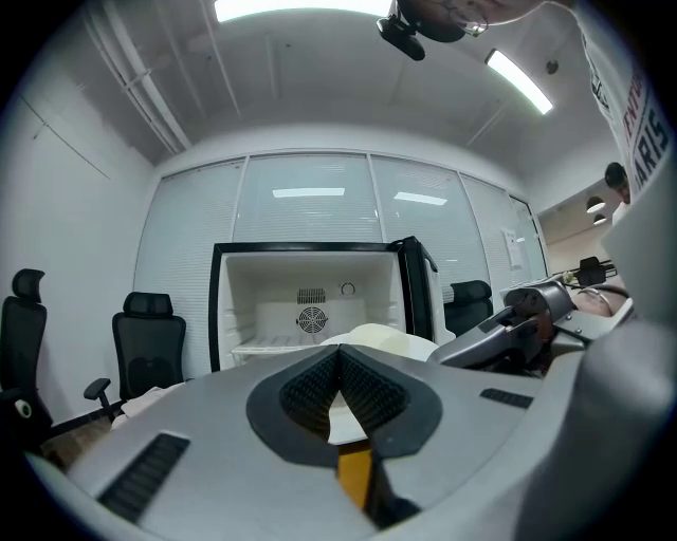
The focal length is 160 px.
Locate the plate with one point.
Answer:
(386,340)

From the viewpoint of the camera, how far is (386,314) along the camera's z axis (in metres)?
0.36

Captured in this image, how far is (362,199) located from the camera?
3.734ft

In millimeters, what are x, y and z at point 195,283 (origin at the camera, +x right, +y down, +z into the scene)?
(-953, 101, 847)

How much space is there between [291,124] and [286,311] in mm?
1848

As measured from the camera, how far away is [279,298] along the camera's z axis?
0.46m

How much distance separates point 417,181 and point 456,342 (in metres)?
1.56

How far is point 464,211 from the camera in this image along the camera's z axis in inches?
50.13

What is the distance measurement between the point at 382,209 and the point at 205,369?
5.353 feet

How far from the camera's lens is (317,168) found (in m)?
1.17

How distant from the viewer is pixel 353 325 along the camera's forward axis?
485mm

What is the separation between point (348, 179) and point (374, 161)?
1.174 feet

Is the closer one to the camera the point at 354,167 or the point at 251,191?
the point at 251,191

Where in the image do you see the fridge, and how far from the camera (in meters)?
[307, 306], 0.470 meters

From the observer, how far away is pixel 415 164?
1321mm

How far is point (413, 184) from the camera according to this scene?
124.6cm

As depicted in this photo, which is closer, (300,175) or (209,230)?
(209,230)

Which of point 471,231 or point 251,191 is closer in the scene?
point 251,191

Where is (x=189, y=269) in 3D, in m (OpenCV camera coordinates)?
(-1.023, 0.009, 0.861)
